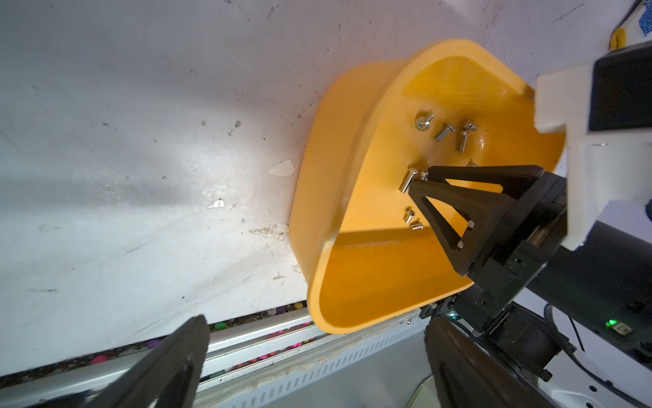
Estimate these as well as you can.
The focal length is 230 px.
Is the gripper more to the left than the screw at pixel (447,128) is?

yes

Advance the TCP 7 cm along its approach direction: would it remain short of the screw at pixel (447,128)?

yes

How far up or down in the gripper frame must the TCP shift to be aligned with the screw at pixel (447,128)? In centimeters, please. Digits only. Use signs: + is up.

5.0

